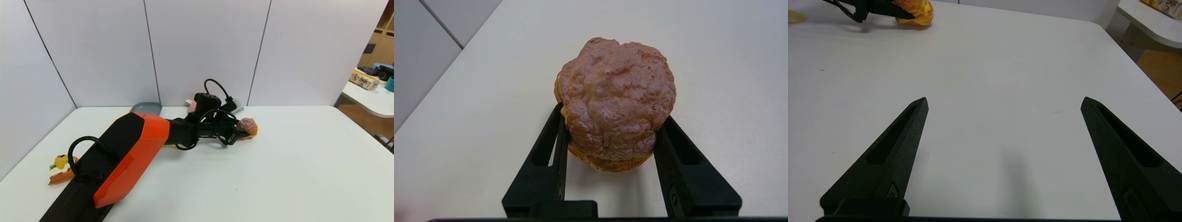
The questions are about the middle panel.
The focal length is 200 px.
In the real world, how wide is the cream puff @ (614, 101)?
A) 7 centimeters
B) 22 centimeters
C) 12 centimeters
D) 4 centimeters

A

